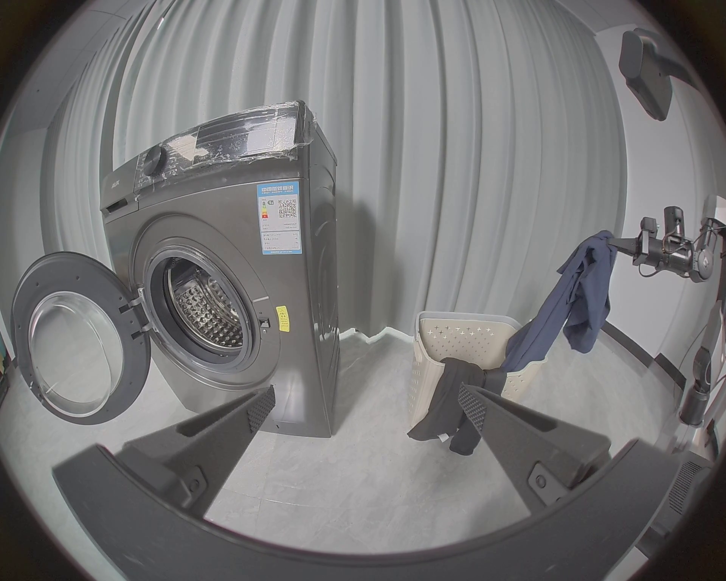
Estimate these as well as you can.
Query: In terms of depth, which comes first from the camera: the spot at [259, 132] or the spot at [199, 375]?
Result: The spot at [259, 132] is closer to the camera.
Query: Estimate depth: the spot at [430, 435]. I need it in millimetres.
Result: Roughly 405 millimetres.
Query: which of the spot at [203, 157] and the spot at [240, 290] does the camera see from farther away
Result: I'd go with the spot at [240, 290].
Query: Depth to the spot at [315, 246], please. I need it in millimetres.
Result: Around 343 millimetres.
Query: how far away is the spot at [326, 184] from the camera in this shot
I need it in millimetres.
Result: Estimated at 427 millimetres.
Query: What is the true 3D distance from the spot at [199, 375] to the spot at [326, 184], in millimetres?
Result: I'd say 627 millimetres.
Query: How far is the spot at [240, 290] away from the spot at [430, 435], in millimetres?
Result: They're about 544 millimetres apart.
